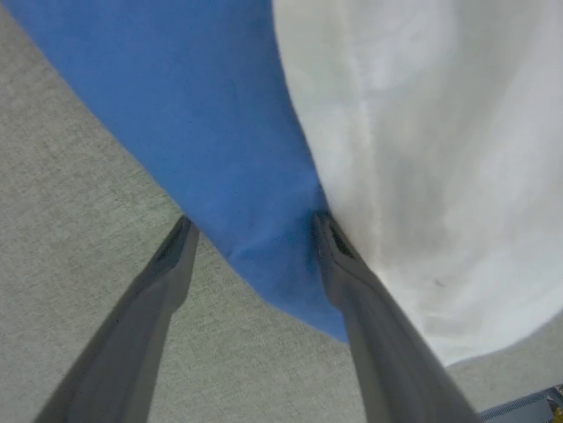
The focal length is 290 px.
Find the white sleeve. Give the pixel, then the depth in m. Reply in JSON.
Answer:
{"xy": [457, 175], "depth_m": 0.096}

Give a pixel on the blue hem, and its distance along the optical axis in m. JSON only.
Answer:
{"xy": [246, 175], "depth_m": 0.094}

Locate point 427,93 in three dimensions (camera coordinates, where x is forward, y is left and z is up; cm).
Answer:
(8.9, -4.3, 3.5)

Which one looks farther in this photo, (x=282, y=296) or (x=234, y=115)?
(x=282, y=296)

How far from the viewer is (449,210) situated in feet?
0.325

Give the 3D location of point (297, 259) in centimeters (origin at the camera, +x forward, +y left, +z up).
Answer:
(10.6, -0.5, -1.7)

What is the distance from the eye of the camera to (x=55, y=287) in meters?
0.109

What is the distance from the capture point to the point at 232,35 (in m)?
0.078

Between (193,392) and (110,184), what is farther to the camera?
(193,392)

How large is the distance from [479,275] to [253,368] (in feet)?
0.314

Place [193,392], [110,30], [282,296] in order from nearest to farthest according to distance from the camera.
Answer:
1. [110,30]
2. [282,296]
3. [193,392]

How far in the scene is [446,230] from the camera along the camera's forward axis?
10.1cm

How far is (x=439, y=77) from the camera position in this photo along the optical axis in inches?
3.45

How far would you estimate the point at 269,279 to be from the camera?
108 mm

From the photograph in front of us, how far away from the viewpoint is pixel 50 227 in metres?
0.099

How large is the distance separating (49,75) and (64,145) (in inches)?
0.89

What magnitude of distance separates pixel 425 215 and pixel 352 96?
0.046 metres

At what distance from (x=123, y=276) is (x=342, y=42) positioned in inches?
4.38

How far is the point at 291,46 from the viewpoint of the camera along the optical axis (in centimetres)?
8.0
